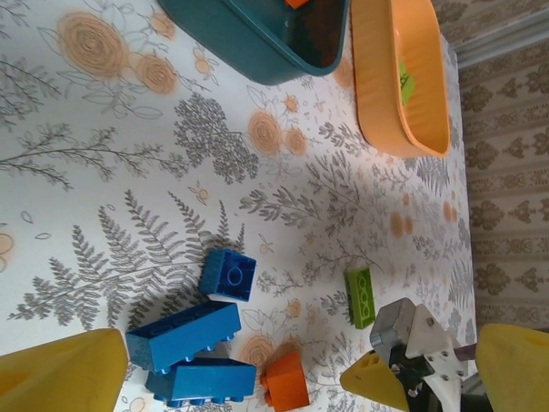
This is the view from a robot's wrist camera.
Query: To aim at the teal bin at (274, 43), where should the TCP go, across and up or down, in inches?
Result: Left by 0.6 inches / up by 2.8 inches.
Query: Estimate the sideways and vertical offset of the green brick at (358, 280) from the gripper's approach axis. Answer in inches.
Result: Right by 2.7 inches / down by 6.5 inches.
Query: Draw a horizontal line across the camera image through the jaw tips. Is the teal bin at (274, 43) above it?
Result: Yes.
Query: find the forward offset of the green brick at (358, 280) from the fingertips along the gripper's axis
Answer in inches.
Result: 9.8 inches.
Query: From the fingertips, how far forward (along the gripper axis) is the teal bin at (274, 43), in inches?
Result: 8.0 inches.
